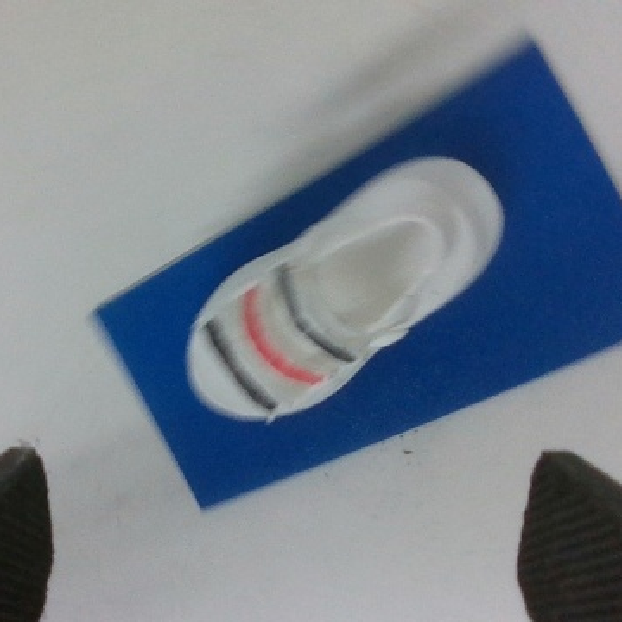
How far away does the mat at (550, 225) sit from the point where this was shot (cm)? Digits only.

25.5

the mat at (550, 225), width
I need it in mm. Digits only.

95

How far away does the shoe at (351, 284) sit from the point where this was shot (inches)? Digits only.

9.7

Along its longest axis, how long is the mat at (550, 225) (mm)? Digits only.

188

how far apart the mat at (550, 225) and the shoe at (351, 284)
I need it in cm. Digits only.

6.9

